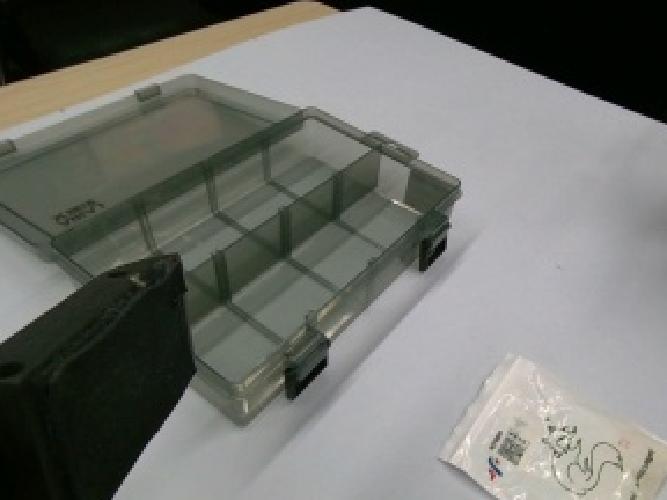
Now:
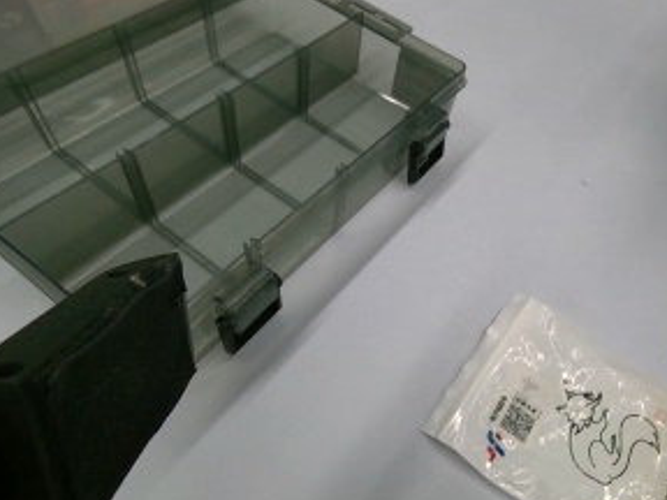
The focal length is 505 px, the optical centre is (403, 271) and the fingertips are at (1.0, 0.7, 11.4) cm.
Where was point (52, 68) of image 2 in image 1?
[160, 192]
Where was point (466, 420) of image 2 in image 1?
[471, 449]
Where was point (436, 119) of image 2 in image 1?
[440, 222]
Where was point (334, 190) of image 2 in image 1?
[367, 277]
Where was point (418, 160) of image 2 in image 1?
[426, 253]
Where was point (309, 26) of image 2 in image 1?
[338, 153]
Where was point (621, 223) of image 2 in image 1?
[591, 297]
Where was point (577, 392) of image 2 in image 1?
[557, 427]
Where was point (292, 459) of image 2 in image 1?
[339, 479]
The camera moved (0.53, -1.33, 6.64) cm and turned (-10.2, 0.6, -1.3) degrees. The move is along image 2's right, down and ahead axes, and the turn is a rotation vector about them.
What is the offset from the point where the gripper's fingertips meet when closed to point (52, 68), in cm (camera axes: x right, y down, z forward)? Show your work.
In image 1: (160, 192)
Lens distortion: small
With the camera's turn undone = (160, 192) rotated by (10.2, -0.6, 1.3) degrees = (145, 90)
Disparity in x = 145 - 52 = 93 px
Pixels from centre = 145 - 403 = -258 px
Depth = (focal length * move right - pixels from centre * move ahead) / disparity = (505 * 0.53 - (-258) * 6.64) / 93 = (267.65 - (-1713.12)) / 93 = 1980.77 / 93 = 21.3 cm
Right of the camera ~ -15.0 cm
Down from the camera ~ -8.7 cm
From the fingertips = (right, down, depth) - fingertips = (-15.0, -8.7, 21.3) - (1.0, 0.7, 11.4) = (-16.0, -9.4, 9.9) cm
Between the fingers? no
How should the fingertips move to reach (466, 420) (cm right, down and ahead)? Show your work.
In image 1: (471, 449)
Lens distortion: small
With the camera's turn undone = (471, 449) rotated by (10.2, -0.6, 1.3) degrees = (460, 354)
Disparity in y = 354 - 420 = -66 px
Pixels from centre = 354 - 271 = 83 px
Depth = (focal length * move down - pixels from centre * move ahead) / disparity = (505 * (-1.33) - 83 * 6.64) / (-66) = (-671.65 - 551.12) / (-66) = -1222.77 / (-66) = 18.5 cm
Right of the camera = (x - centre x) * depth / focal length = (466 - 403) * 18.5 / 505 = 2.3 cm
Down from the camera = (y - centre y) * depth / focal length = (420 - 271) * 18.5 / 505 = 5.5 cm
From the fingertips = (right, down, depth) - fingertips = (2.3, 5.5, 18.5) - (1.0, 0.7, 11.4) = (1.3, 4.8, 7.1) cm
Between the fingers? no
